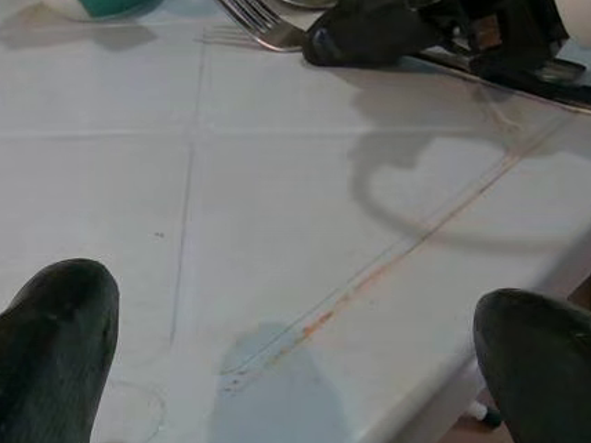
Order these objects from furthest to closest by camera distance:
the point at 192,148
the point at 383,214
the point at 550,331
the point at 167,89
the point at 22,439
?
the point at 167,89 > the point at 192,148 > the point at 383,214 > the point at 550,331 > the point at 22,439

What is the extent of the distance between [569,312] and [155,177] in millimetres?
150

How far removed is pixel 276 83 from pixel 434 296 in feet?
0.425

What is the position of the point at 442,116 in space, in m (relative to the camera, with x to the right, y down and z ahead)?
(0.053, -0.038, 0.212)

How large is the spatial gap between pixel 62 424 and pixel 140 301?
84 mm

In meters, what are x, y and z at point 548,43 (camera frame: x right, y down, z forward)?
(0.085, -0.060, 0.199)

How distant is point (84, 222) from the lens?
0.184 meters

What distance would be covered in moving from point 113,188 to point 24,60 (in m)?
0.143

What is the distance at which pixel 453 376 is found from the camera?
138mm

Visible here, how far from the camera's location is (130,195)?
0.633 feet

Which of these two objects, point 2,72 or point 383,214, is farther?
point 2,72

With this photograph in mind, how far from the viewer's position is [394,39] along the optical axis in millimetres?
223

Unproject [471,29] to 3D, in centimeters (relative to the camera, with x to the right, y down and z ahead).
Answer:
(6.1, -6.7, 20.5)

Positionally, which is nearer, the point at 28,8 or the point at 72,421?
the point at 72,421

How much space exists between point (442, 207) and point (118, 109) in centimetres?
14.3

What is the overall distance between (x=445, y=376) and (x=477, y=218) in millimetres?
55

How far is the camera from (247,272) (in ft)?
0.528

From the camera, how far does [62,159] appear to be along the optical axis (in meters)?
0.214

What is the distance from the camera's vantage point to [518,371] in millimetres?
88

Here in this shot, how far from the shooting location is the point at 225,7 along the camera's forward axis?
0.301 metres

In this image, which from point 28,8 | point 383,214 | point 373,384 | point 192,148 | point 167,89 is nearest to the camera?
point 373,384

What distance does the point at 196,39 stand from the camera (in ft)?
0.938

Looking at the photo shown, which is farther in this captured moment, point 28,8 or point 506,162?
point 28,8
